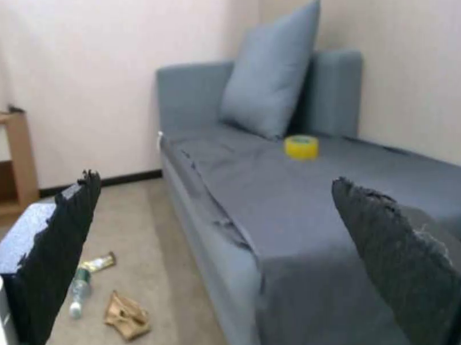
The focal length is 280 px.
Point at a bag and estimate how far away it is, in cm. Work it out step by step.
Pixel: (126, 316)
Endpoints: (108, 302), (145, 334)
Size in pixels = sqrt((145 - 108)**2 + (334 - 302)**2) = 49 px
Actual size ~ 15.4 cm
Depth = focal length * actual size / size in pixels = 280 * 15.4 / 49 = 88.0 cm
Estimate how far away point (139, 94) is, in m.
1.88
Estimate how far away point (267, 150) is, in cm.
111.1
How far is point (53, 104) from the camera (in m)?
1.76
